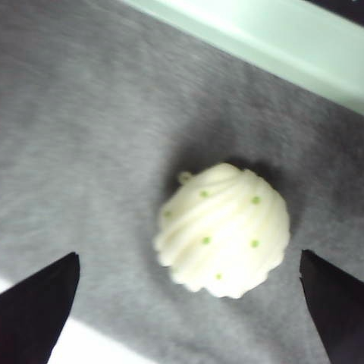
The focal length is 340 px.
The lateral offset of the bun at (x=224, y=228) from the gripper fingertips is 0.5 in right.
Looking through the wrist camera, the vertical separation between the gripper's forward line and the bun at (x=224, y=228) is 0.2 in up.
